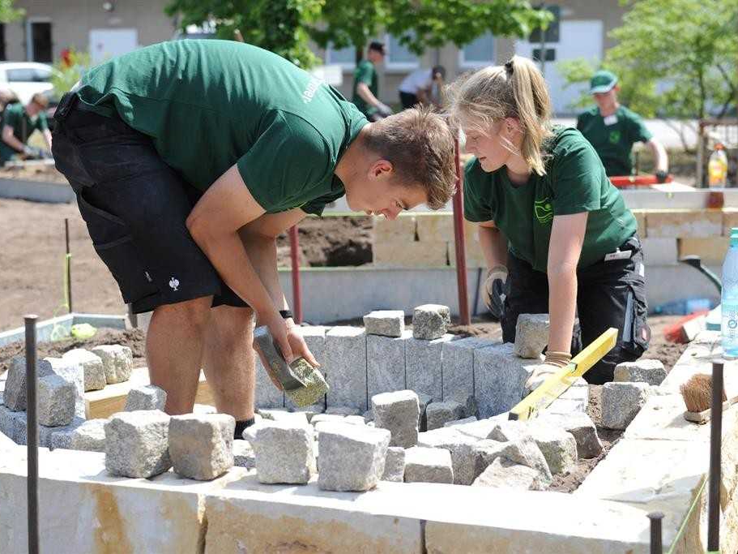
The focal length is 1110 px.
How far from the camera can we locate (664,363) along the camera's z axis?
5529 millimetres

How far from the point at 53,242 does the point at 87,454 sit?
837 cm

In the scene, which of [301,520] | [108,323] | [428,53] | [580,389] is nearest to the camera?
[301,520]

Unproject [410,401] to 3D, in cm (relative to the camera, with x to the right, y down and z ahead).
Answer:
(14, 42, 374)

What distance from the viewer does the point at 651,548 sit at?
6.58 ft

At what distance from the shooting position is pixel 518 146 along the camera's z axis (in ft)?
12.5

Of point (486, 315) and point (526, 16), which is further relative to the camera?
point (526, 16)

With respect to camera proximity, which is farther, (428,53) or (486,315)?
(428,53)

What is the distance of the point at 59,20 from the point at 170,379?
99.7 ft

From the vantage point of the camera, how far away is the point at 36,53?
3257cm

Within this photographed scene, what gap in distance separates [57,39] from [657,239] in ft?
89.7

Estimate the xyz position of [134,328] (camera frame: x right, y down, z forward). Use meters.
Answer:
(-1.26, 0.27, 5.96)

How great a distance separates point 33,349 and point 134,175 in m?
1.07

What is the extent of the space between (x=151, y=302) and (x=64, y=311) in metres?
4.86

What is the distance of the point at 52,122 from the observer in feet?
11.1

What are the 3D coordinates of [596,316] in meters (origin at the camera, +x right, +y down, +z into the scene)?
(0.92, 0.16, 4.45)

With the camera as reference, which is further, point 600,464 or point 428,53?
point 428,53

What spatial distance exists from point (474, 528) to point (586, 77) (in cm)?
1573

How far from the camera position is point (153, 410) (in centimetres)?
307

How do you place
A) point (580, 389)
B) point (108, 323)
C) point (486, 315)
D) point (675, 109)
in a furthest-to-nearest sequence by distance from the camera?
point (675, 109), point (486, 315), point (108, 323), point (580, 389)

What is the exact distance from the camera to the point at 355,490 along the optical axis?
261cm

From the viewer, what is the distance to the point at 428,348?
186 inches

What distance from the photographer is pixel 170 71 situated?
130 inches
